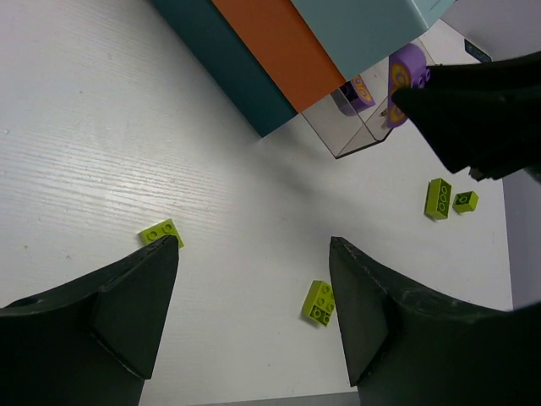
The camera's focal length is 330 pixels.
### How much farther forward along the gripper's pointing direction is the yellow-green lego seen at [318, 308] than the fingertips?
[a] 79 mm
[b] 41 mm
[a]

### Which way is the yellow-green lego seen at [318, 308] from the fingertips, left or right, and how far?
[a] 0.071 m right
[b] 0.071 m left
[a]

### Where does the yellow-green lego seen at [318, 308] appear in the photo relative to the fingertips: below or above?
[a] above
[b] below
[b]

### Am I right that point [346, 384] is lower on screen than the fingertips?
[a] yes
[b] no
[a]

